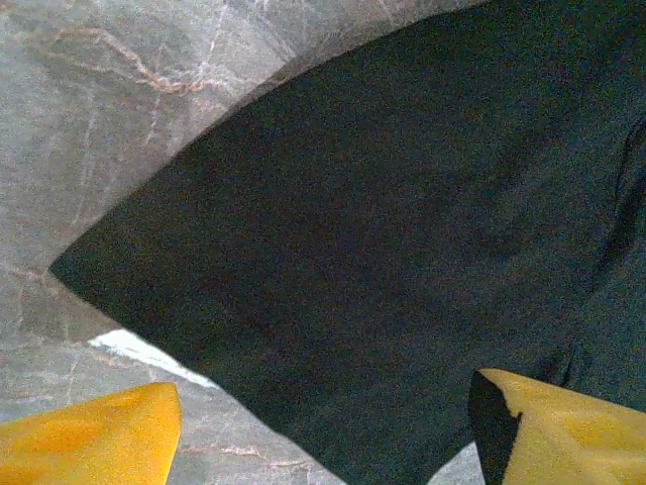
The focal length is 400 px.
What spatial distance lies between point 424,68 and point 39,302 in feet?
0.403

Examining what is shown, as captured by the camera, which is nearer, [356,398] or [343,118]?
[343,118]

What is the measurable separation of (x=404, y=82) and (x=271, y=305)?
0.079 metres

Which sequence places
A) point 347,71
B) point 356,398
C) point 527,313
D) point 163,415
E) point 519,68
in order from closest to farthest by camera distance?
point 163,415 < point 347,71 < point 519,68 < point 356,398 < point 527,313

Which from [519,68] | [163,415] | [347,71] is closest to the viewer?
[163,415]

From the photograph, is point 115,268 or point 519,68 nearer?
point 115,268

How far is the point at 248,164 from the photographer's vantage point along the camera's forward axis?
107mm

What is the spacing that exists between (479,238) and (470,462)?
137 mm

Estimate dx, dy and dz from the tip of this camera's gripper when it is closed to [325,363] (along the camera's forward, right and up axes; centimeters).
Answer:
(5.1, 0.2, -0.9)

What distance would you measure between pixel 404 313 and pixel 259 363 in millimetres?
57

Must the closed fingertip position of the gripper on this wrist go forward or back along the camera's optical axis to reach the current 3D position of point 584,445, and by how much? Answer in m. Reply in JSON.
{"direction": "back", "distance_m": 0.034}

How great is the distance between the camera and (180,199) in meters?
0.103

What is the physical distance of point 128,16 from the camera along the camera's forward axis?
0.279 feet

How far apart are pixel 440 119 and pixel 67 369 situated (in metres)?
0.132

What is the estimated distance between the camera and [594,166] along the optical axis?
166 mm

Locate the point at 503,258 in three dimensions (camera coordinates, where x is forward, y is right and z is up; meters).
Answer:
(0.164, 0.077, -0.006)

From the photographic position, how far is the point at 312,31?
101 mm

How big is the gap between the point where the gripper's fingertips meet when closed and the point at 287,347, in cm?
4.2

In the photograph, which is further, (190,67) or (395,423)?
(395,423)

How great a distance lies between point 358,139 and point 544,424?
0.084m

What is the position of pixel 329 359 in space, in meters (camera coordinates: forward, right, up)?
(0.144, 0.004, -0.042)

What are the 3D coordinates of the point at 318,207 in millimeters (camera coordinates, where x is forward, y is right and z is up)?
(120, 0, 11)

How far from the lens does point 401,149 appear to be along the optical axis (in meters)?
0.125

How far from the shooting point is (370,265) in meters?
0.136

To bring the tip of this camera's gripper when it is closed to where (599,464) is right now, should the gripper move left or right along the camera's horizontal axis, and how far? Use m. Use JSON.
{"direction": "right", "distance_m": 0.038}

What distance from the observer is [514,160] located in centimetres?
14.6

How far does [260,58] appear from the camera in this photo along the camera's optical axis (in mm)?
99
